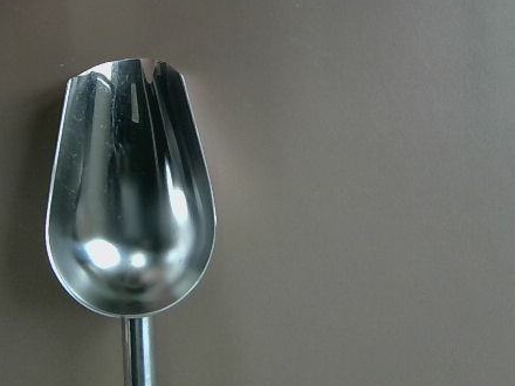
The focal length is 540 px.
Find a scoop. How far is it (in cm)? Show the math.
Position in the image: (130, 220)
Edge pixels: (46, 229), (214, 229)
Span in the image = 214 - 46 = 168 px
True span ≈ 9.8 cm
Depth = focal length · true span / span in the image = 540 · 9.8 / 168 = 31.5 cm
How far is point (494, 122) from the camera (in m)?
0.327
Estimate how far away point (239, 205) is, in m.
0.343
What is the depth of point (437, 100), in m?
0.329
